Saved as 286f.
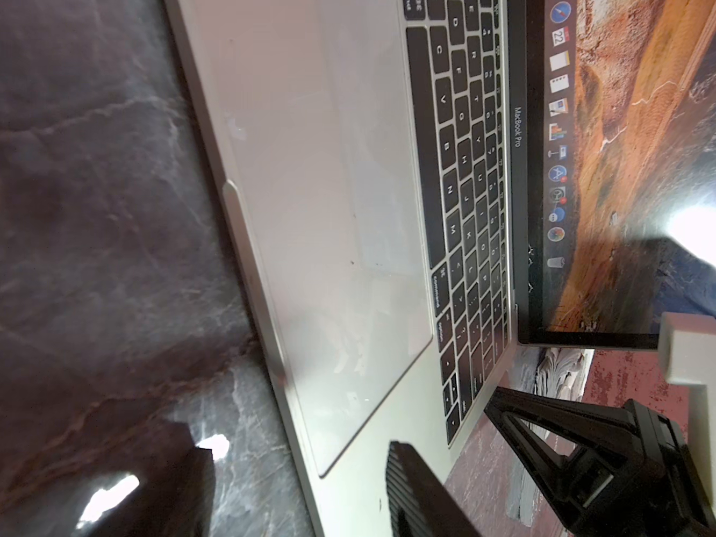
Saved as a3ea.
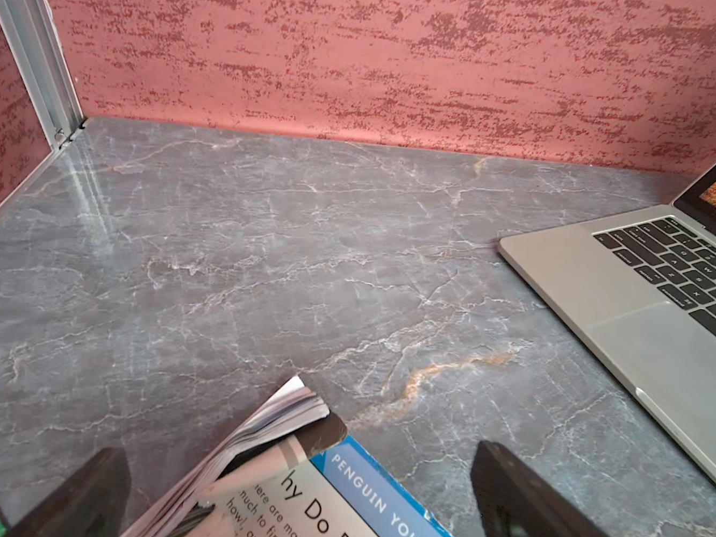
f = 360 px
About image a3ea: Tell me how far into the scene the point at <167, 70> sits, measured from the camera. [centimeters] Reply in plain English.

36.7 centimeters from the camera.

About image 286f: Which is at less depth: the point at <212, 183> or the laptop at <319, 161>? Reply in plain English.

The point at <212, 183> is nearer.

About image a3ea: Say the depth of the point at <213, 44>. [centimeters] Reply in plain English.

The camera is 35.6 centimeters from the point at <213, 44>.

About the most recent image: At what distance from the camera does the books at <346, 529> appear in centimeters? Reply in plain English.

The books at <346, 529> sits about 15.8 centimeters away.

